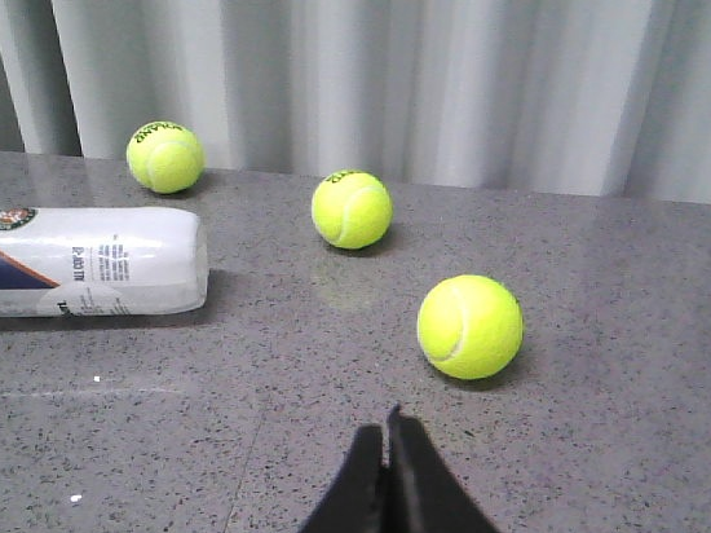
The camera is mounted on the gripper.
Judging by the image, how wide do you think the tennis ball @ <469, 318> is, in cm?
6.5 centimeters

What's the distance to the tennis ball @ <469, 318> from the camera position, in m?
0.377 meters

